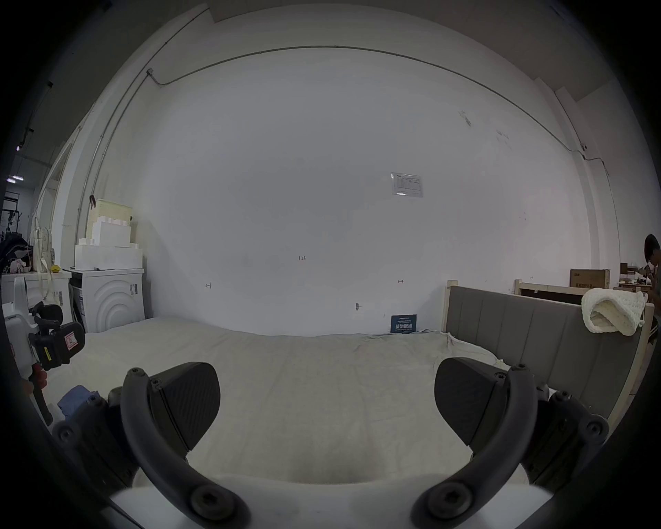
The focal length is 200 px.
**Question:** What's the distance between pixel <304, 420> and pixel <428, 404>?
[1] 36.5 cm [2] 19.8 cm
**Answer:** [1]

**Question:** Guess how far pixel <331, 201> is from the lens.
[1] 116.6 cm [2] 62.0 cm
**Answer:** [1]

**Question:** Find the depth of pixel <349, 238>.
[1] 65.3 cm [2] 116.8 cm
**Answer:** [2]

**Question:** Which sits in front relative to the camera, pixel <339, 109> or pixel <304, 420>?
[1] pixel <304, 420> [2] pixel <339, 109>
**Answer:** [1]

